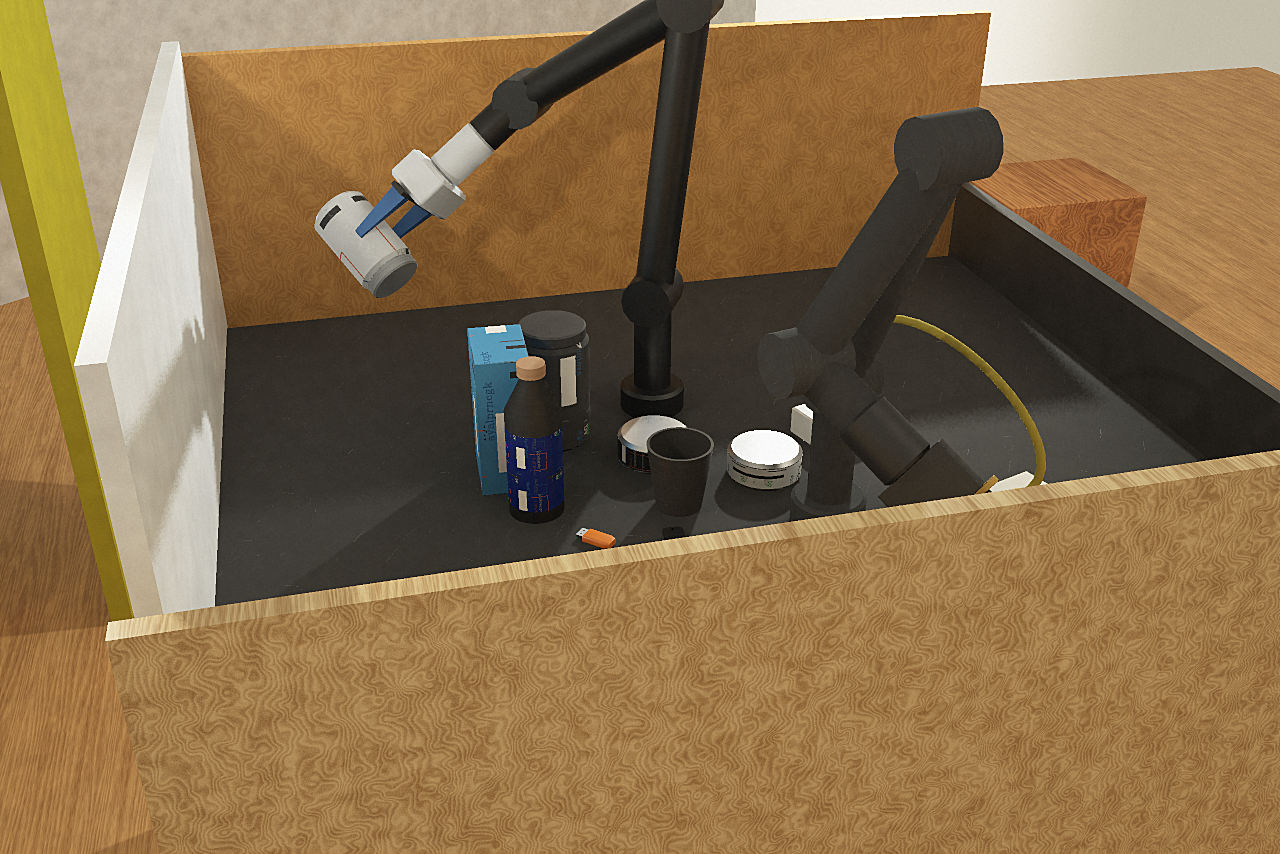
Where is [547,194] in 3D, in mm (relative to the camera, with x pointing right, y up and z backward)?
(-134, 337, -1847)

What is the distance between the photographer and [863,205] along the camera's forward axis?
1988 mm

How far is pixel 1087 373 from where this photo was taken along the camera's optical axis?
169.4cm

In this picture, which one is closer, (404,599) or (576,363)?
(404,599)

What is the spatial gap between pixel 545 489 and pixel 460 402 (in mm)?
303

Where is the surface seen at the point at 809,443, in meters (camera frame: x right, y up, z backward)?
(0.203, -0.020, -1.525)

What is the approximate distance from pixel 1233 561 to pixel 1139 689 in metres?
0.138

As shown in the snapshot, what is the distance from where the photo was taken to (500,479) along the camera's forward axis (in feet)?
4.662

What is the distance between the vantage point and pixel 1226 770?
1189 mm

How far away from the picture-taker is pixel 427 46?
1705mm

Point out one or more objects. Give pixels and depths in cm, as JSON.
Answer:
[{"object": "box", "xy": [493, 397], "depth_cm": 136.9}, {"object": "bottle", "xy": [534, 446], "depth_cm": 133.1}]

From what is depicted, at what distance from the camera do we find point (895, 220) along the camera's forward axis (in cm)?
108.1

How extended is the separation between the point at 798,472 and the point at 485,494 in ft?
1.161

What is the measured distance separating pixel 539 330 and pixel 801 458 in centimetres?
33.1

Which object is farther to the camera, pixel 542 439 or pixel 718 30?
pixel 718 30

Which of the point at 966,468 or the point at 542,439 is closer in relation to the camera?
the point at 966,468

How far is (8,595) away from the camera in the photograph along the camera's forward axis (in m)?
2.707

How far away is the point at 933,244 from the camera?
6.741 ft
